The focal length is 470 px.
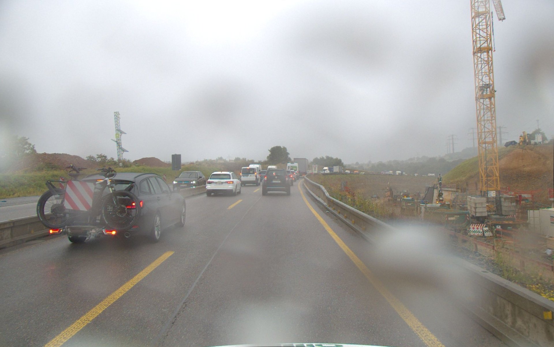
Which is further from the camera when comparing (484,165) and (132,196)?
(484,165)

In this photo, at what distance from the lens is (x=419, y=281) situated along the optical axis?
21.1 feet

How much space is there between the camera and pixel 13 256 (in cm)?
749

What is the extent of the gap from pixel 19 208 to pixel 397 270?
6.31m

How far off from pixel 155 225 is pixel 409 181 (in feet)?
15.4

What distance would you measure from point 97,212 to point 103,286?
1203 mm

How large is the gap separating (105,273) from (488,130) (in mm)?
51416

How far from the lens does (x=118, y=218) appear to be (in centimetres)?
844

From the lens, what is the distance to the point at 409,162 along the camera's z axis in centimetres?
807

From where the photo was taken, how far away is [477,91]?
52622 millimetres

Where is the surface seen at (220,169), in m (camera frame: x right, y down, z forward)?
(-3.56, -0.07, 27.10)

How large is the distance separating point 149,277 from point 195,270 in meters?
0.76

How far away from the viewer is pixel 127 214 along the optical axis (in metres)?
8.19

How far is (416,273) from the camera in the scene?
6447 mm

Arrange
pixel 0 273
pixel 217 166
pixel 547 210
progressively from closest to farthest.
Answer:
1. pixel 0 273
2. pixel 217 166
3. pixel 547 210

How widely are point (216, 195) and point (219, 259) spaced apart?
1906 cm

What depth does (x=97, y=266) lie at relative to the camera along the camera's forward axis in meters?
7.95

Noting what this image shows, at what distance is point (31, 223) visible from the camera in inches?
301

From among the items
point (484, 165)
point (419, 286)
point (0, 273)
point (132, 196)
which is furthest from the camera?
point (484, 165)

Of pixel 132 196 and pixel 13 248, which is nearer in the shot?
pixel 13 248

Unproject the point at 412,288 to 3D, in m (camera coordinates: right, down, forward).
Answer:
(1.78, 1.53, 6.34)

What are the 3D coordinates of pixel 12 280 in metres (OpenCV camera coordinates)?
(-4.28, 1.66, 7.40)

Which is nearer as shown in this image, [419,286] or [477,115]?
[419,286]
